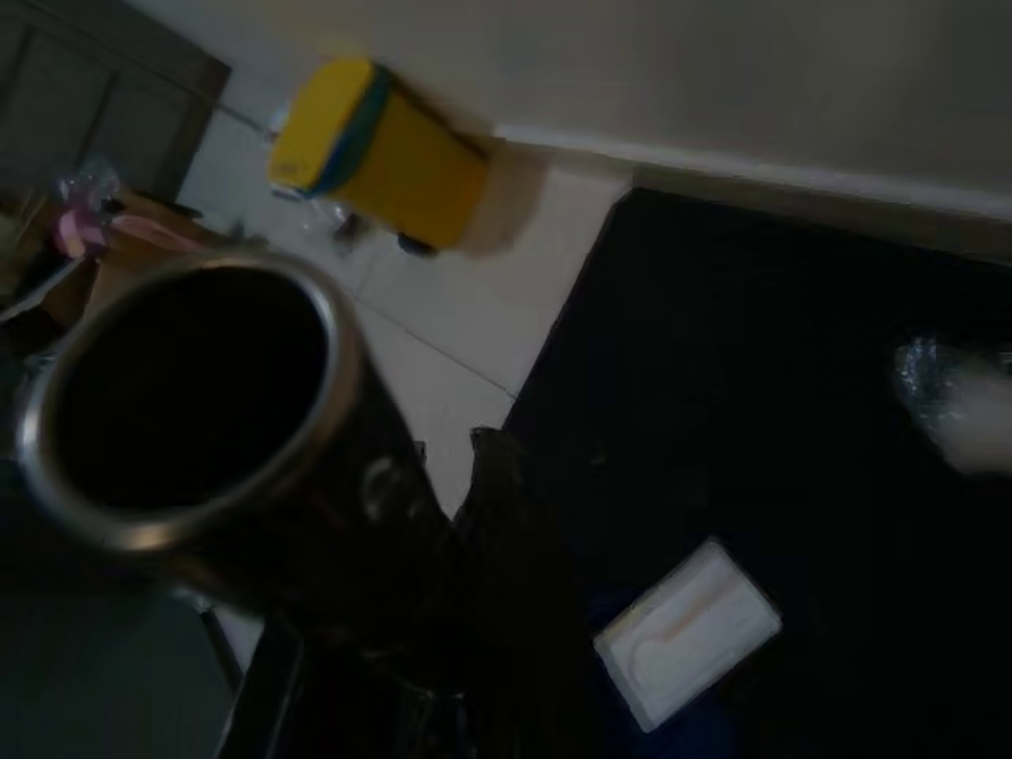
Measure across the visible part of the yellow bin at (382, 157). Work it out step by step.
Real size ≈ 19.4 cm
Edges: (359, 209), (409, 100)
Apparent size = √((409 - 359)² + (209 - 100)²) = 120 px
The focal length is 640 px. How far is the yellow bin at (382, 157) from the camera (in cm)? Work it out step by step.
Depth = focal length · real size / apparent size = 640 · 19.4 / 120 = 103.5 cm
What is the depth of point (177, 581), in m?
0.061
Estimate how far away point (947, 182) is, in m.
0.542
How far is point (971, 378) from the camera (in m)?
0.533
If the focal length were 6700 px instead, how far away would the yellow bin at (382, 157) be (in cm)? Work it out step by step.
Depth = focal length · real size / apparent size = 6700 · 19.4 / 120 = 1083.2 cm
